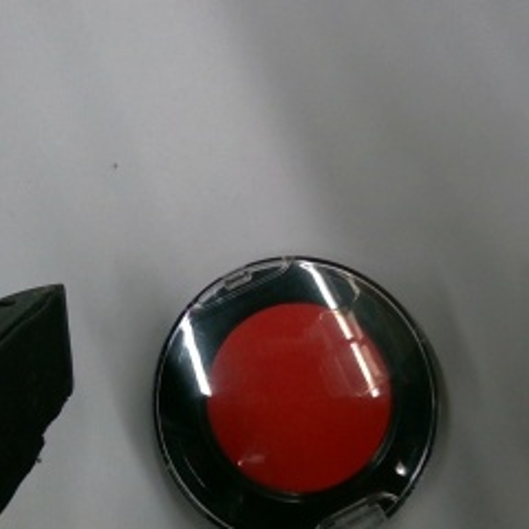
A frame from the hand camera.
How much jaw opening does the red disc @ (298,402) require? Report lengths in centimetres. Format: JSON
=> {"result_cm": 4.0}
